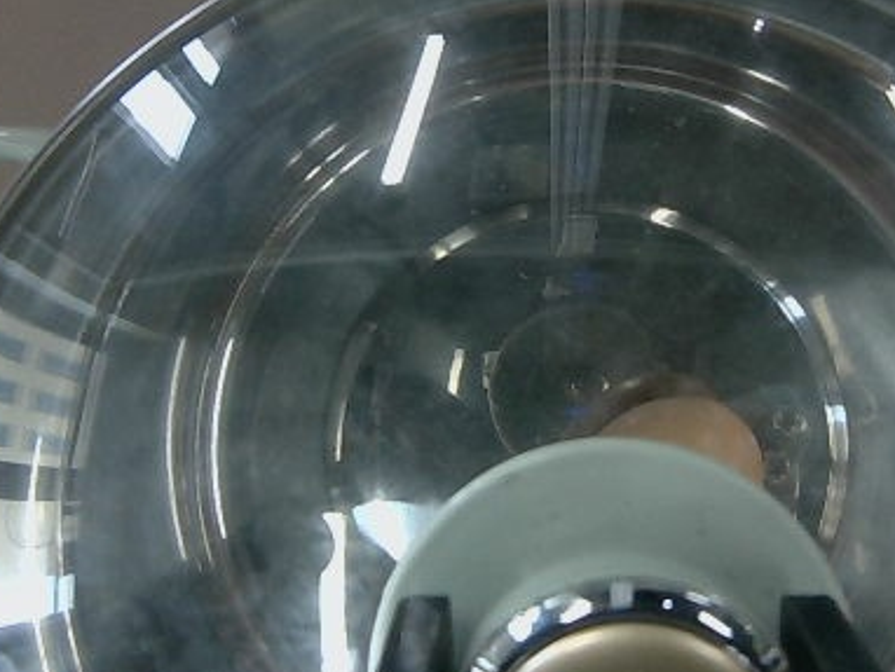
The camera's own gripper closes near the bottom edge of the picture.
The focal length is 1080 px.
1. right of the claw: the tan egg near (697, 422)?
Yep.
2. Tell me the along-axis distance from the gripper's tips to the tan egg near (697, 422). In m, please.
~0.12 m.
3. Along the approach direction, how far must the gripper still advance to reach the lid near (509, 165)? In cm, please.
~11 cm.
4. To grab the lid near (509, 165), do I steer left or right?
Left.
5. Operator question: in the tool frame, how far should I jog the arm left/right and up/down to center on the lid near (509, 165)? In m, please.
0.02 m to the left, 0.07 m up.
